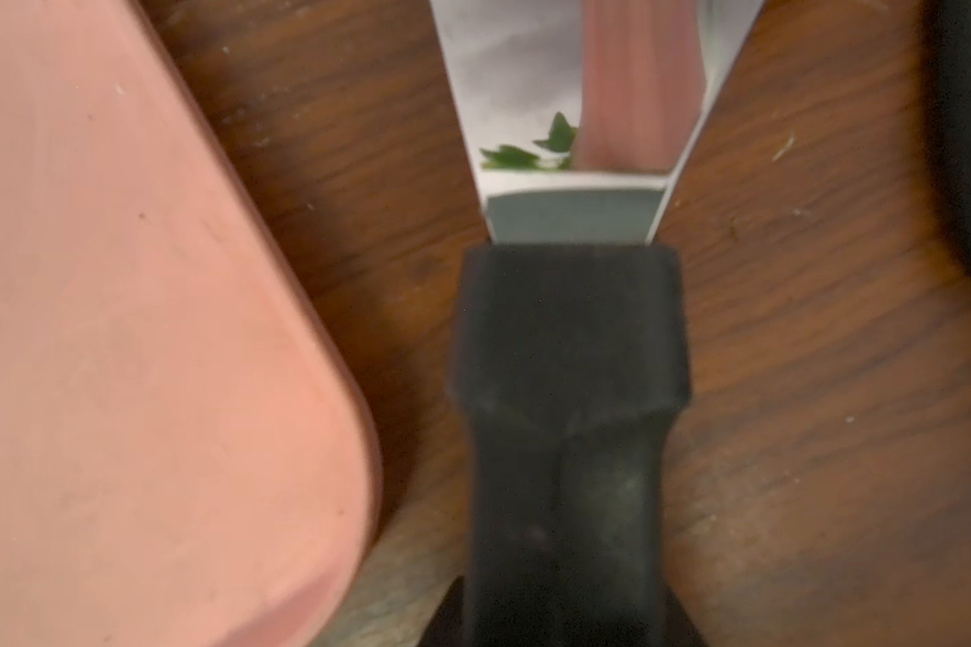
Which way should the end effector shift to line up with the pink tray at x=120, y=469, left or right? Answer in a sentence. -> In the photo, the pink tray at x=120, y=469 is found to the left of the gripper.
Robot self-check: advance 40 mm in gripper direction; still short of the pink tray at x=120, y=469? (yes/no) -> no
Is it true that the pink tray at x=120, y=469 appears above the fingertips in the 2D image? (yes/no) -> Yes.
